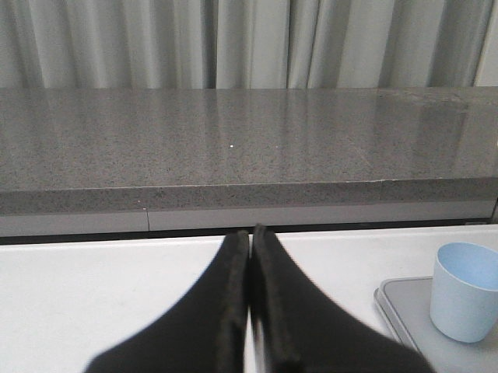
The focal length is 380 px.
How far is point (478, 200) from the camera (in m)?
0.652
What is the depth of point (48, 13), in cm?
102.6
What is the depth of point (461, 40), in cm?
117.1
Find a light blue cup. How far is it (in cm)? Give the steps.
Pixel: (464, 298)
Endpoints: (464, 242), (464, 341)
Size in the image = 341 - 242 = 99 px
Real size: about 10.0 cm
Depth = focal length * real size / size in the image = 380 * 10.0 / 99 = 38.4 cm
